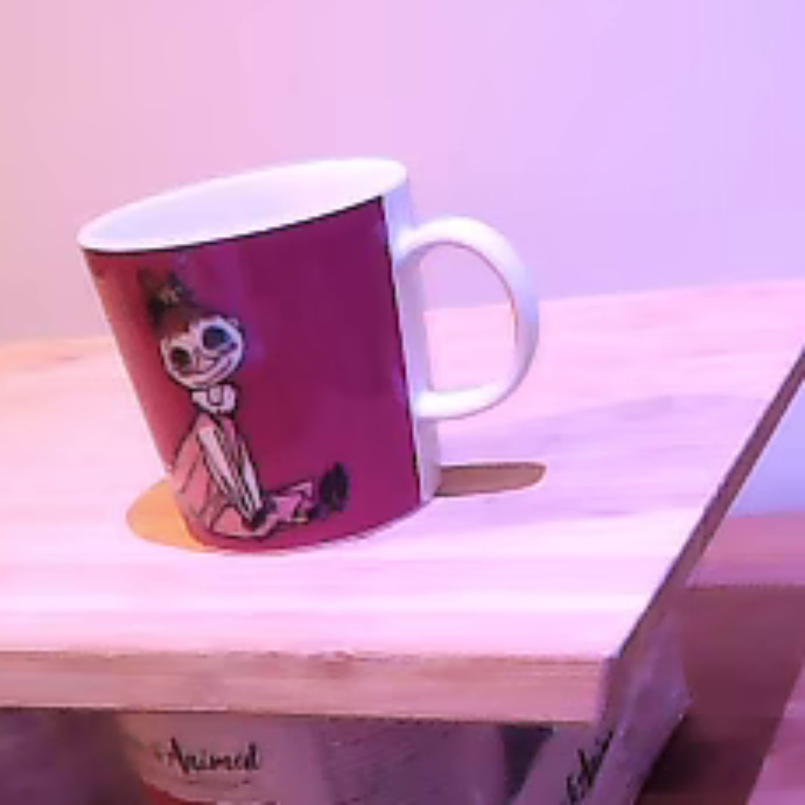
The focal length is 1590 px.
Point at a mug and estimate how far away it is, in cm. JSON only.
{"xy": [264, 302], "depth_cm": 37.4}
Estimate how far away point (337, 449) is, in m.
0.40
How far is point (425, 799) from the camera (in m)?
0.41
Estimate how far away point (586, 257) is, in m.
0.70
